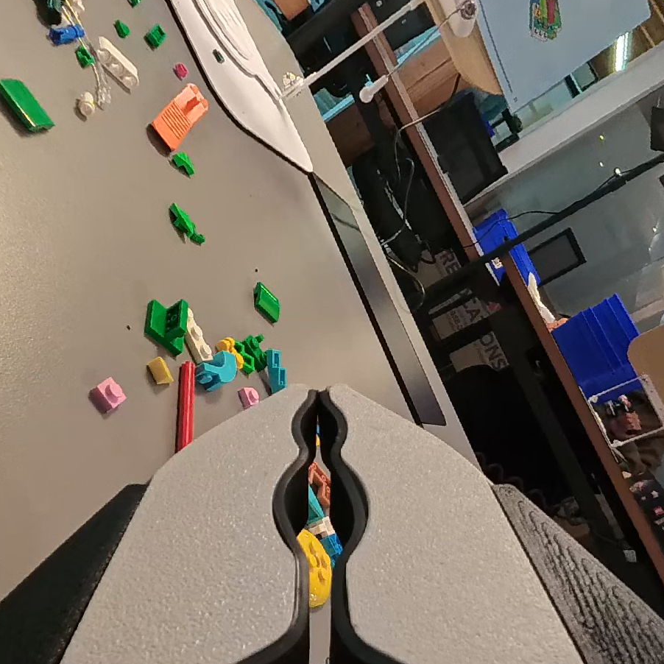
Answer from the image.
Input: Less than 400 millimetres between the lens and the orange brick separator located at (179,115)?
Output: yes
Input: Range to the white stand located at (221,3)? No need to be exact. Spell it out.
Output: five hundred twenty millimetres
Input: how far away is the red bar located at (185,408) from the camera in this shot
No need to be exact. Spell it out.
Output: two hundred two millimetres
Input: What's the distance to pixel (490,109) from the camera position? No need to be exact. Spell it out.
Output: four thousand five hundred eight millimetres
